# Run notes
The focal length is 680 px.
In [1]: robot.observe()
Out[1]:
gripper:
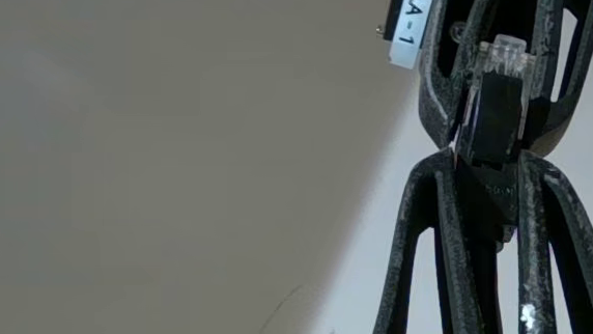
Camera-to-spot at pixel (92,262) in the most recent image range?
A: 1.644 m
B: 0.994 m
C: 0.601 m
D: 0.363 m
D
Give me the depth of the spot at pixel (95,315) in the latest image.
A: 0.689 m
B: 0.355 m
B
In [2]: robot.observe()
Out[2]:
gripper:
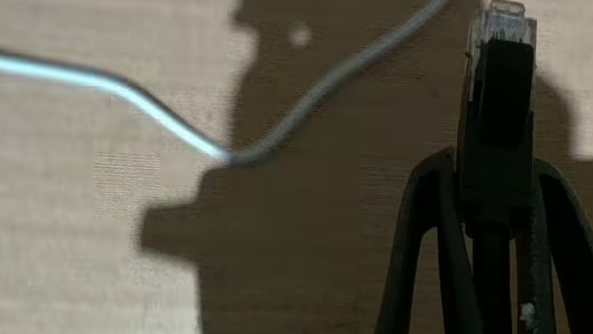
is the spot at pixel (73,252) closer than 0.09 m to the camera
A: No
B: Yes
A
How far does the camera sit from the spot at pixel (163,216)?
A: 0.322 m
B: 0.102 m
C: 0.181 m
C
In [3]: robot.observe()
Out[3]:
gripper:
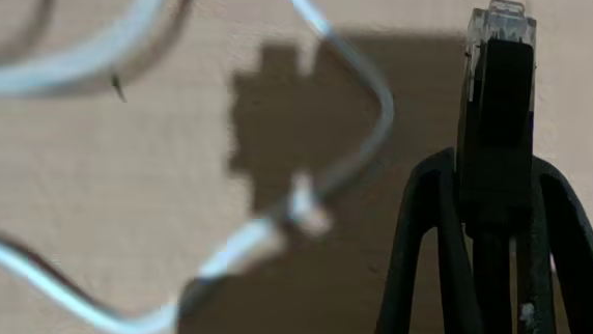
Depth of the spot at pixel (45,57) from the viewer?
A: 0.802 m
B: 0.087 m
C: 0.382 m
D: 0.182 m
D
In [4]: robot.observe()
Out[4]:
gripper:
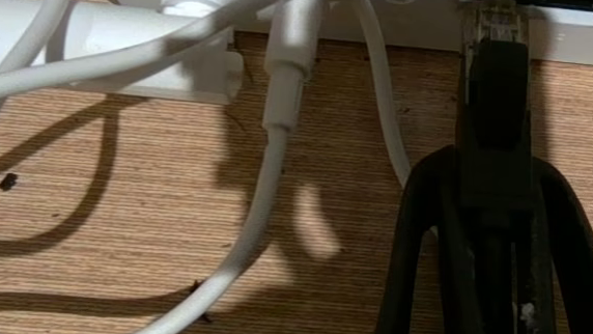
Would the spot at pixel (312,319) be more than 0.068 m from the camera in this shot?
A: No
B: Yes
B
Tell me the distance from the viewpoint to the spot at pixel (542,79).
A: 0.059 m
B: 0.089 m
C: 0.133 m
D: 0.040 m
C
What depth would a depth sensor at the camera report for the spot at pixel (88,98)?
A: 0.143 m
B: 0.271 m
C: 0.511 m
A
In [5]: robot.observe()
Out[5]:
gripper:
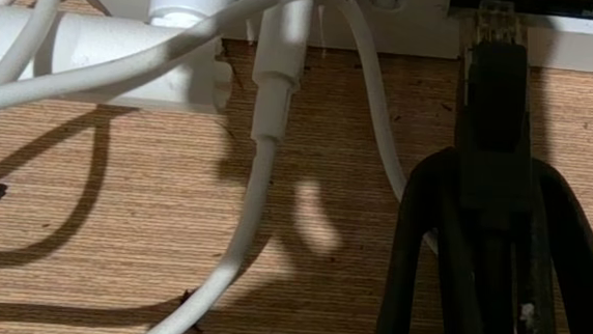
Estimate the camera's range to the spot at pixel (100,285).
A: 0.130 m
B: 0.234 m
A
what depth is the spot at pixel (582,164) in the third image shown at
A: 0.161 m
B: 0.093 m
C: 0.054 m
A
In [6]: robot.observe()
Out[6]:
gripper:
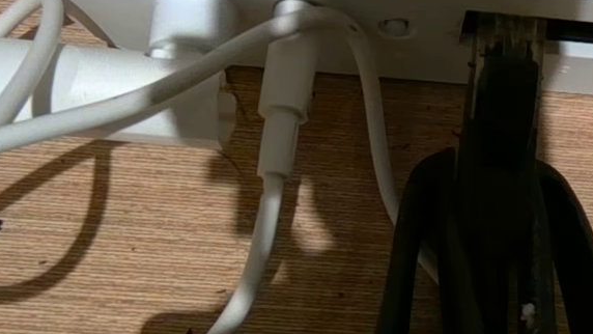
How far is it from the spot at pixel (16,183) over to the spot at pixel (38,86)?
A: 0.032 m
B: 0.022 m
A
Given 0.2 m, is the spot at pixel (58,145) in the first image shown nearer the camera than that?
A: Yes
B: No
B
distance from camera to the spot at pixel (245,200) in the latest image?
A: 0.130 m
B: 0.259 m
A
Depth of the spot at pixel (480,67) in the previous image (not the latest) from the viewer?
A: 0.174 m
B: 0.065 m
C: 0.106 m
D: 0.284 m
C
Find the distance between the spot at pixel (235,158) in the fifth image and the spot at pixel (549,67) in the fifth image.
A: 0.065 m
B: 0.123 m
A
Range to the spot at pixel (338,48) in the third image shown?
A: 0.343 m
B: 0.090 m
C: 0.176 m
C
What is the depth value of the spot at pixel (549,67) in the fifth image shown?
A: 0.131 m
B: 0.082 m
A
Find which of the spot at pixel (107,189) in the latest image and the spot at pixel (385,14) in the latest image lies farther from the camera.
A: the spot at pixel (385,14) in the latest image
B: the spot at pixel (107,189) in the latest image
B
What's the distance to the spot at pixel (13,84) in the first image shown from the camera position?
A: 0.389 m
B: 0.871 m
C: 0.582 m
A
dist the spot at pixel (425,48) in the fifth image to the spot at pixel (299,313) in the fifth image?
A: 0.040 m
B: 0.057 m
B
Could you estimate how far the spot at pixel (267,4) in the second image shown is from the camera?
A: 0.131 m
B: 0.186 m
B
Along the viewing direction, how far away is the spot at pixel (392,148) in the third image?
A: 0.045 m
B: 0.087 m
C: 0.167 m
C
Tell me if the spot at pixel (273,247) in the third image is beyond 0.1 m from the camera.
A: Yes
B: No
A
